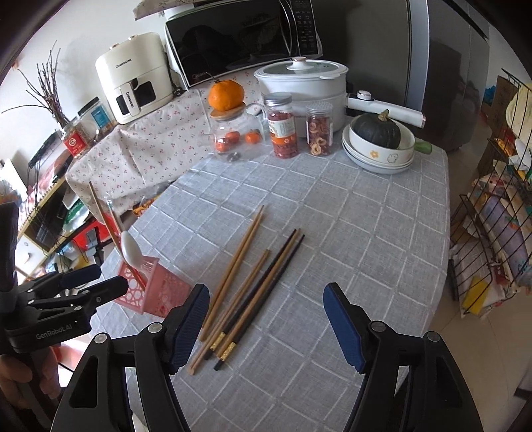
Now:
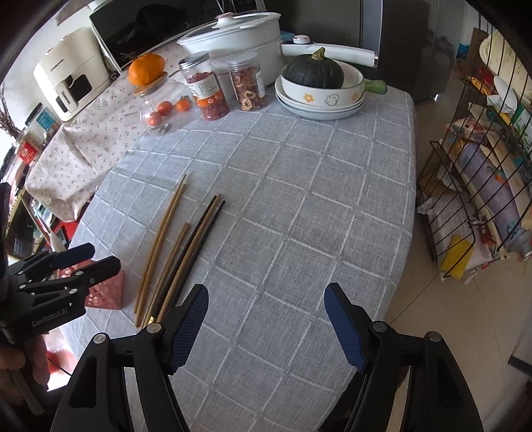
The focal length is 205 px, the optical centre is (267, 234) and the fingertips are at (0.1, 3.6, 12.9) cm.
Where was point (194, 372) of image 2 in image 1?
[261, 386]
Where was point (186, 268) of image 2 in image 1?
[265, 290]
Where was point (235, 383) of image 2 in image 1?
[303, 395]
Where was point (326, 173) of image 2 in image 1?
[386, 221]
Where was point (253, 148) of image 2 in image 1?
[326, 191]
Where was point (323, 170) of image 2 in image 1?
[383, 218]
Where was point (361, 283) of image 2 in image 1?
[411, 310]
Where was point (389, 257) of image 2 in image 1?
[431, 291]
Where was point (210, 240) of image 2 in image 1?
[290, 268]
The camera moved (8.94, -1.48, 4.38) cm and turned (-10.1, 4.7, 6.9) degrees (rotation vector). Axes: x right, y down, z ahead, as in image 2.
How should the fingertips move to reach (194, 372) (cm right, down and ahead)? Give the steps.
Same point in image 1: (261, 386)
Lens distortion: too large to triangulate
Depth by eye ≈ 20.6 cm
Right of the camera ≈ -9.4 cm
Down from the camera ≈ 17.7 cm
Offset = (right, down, depth) - fingertips = (-9.4, 17.7, 20.6) - (0.1, 3.6, 12.9) = (-9.5, 14.1, 7.7) cm
If I closed now, would that point be between the fingertips? no
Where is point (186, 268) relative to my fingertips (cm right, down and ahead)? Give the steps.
Same point in image 1: (265, 290)
Lens distortion: too large to triangulate
Depth by eye ≈ 25.9 cm
Right of the camera ≈ -11.0 cm
Down from the camera ≈ 4.7 cm
Offset = (right, down, depth) - fingertips = (-11.0, 4.7, 25.9) - (0.1, 3.6, 12.9) = (-11.1, 1.1, 13.0) cm
If I closed now, would that point be between the fingertips? no
